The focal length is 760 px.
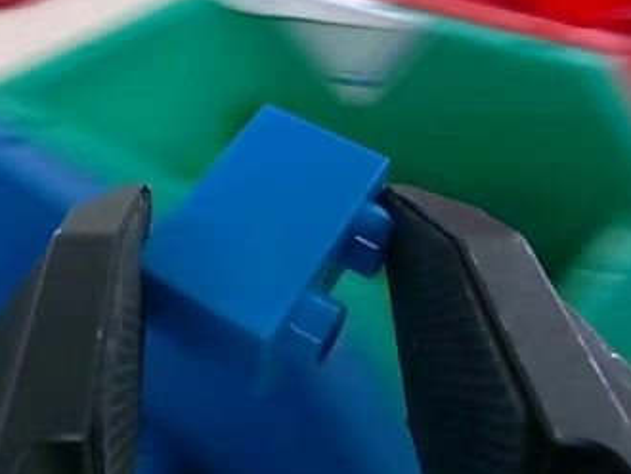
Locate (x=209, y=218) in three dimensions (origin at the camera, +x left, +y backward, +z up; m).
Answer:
(0.014, -0.096, 0.002)

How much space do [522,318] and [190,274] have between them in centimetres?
3.9

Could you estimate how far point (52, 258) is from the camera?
0.238 ft

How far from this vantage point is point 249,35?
27.3 cm

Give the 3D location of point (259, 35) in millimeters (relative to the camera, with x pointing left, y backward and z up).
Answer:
(21, -273, 74)

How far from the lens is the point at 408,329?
9.3cm

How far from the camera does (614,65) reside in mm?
219

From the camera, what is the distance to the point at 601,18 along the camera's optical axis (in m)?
0.343

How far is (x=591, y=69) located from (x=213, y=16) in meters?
0.126

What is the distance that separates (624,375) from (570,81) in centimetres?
17.0

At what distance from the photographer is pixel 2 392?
0.202 feet

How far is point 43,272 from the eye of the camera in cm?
7.1

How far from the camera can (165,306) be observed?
0.091 meters

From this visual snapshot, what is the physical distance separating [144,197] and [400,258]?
3.3 cm

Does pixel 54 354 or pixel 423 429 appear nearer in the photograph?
pixel 54 354

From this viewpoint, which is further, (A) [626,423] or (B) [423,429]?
(B) [423,429]

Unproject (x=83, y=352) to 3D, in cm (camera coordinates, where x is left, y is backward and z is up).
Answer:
(2.0, -6.4, -1.0)

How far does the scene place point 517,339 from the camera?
0.068m

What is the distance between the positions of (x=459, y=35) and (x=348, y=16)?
0.040 metres

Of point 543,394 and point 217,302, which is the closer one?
point 543,394
